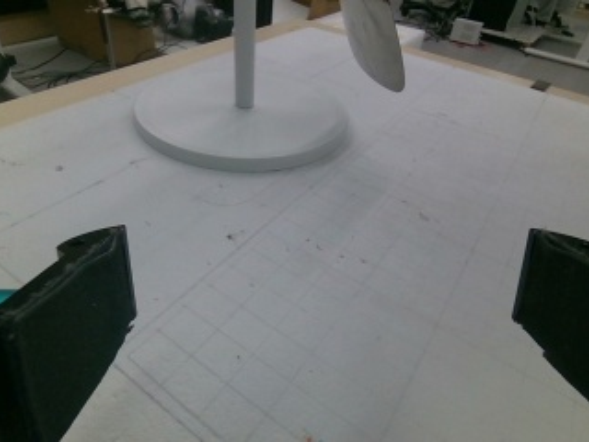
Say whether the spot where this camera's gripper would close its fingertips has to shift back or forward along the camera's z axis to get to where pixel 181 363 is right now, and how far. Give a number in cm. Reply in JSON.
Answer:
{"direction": "forward", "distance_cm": 8.3}

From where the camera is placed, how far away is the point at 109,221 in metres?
0.268

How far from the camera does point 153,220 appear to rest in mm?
274

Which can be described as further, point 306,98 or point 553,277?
point 306,98

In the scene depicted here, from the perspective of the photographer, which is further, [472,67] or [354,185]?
[472,67]

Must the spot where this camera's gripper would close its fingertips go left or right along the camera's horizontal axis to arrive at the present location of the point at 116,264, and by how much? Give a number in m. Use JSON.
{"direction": "left", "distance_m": 0.043}

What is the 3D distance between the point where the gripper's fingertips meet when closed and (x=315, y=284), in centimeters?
13.5

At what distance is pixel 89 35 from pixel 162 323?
2.307 meters

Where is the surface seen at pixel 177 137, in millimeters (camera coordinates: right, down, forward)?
(-100, -71, 338)

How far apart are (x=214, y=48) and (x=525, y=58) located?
10.164 feet

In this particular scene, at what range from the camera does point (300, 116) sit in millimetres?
394

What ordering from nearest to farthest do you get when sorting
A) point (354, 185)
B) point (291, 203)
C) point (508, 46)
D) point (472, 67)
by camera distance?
1. point (291, 203)
2. point (354, 185)
3. point (472, 67)
4. point (508, 46)

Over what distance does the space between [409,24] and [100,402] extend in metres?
3.533

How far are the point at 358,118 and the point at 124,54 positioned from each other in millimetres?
1997

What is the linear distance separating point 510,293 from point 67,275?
262mm

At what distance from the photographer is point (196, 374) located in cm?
19.3

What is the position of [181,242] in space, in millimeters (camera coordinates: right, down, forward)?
(-74, 14, 260)

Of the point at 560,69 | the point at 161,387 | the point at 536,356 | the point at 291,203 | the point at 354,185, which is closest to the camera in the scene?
the point at 161,387

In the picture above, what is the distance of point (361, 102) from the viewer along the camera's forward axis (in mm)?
460

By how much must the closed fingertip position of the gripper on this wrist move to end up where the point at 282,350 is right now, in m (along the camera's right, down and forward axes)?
(-0.013, 0.060, 0.095)

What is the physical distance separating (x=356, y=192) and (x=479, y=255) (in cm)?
10.1

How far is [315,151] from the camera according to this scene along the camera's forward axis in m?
0.348

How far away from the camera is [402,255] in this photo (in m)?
0.273

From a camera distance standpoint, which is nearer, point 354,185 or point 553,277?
point 553,277

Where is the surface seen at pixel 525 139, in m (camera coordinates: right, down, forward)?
(0.247, -0.088, 0.432)

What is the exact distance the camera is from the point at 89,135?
34.9 centimetres

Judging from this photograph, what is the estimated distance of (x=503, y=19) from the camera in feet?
10.112
